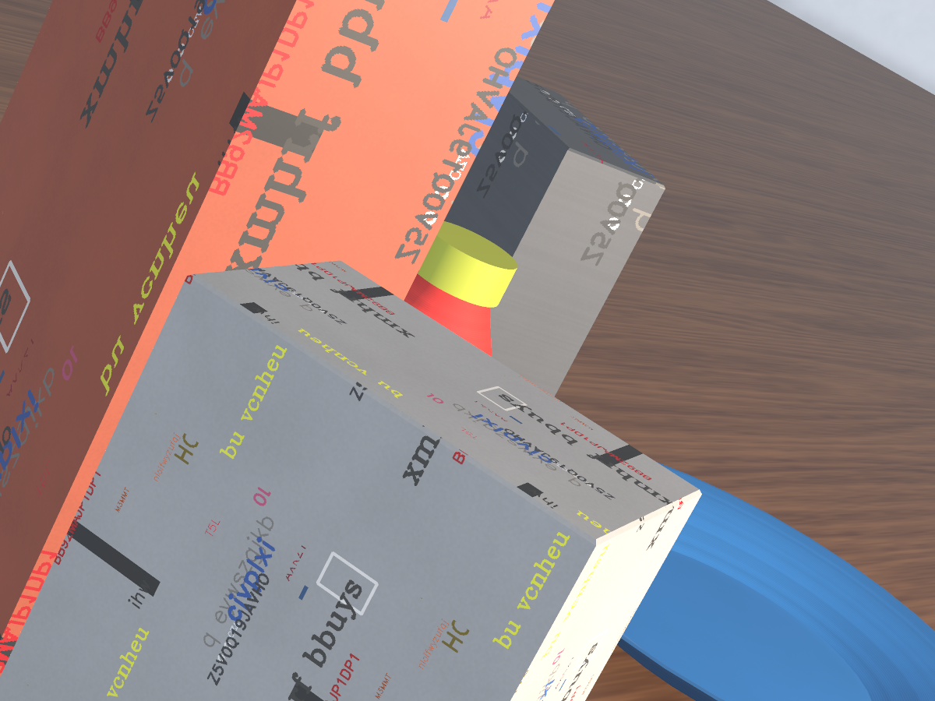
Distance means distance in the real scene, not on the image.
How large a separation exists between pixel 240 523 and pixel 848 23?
410.8 cm

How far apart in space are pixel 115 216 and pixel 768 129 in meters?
1.944

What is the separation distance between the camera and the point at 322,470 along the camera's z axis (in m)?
0.386

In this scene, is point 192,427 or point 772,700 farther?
point 772,700

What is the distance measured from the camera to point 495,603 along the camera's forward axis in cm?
37.4

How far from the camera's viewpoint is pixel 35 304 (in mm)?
542

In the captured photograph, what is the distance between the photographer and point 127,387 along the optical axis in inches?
19.15

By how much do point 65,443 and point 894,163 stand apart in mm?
2297

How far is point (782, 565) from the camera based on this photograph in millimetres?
897

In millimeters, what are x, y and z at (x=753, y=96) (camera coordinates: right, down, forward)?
(369, -327, 2625)

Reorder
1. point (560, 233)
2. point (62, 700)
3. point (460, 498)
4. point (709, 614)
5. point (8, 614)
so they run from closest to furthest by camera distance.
1. point (460, 498)
2. point (62, 700)
3. point (8, 614)
4. point (560, 233)
5. point (709, 614)

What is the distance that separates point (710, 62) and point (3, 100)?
183.4 centimetres

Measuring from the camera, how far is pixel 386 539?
1.253 feet

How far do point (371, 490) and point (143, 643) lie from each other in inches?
2.42

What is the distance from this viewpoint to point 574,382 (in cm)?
105.2

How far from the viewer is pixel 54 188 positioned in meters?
0.552

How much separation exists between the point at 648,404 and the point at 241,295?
699mm

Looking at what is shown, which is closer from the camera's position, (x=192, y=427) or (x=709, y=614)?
(x=192, y=427)

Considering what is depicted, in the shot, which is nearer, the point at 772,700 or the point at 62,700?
the point at 62,700

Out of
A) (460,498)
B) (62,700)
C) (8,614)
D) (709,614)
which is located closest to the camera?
(460,498)

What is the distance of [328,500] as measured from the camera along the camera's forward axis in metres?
0.386

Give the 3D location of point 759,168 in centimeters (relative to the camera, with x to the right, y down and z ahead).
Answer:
(29.6, -18.5, 206.6)

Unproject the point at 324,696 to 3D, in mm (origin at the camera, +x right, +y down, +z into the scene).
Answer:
(-27, 66, 390)
